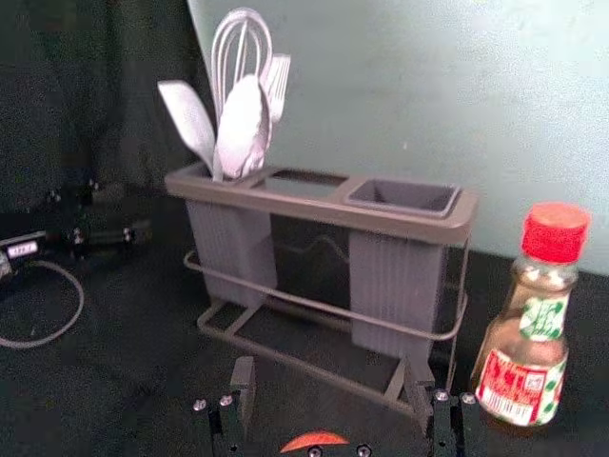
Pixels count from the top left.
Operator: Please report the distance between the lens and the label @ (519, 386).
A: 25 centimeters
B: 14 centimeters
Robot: A
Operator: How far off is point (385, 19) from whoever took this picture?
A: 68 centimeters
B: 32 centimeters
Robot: A
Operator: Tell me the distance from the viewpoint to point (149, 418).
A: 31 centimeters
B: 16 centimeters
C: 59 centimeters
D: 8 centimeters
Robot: A
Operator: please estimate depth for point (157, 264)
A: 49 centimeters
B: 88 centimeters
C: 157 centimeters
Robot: A
